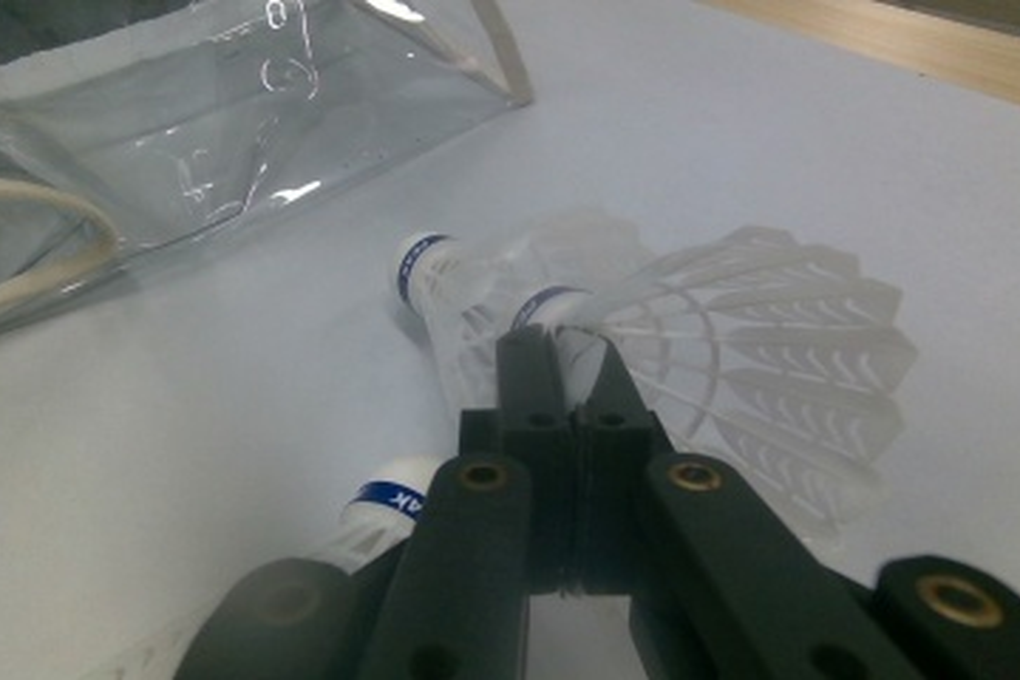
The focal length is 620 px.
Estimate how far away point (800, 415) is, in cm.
13.6
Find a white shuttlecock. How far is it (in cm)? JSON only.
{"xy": [463, 281], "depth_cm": 16.0}
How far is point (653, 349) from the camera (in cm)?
14.5
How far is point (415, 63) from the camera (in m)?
0.312
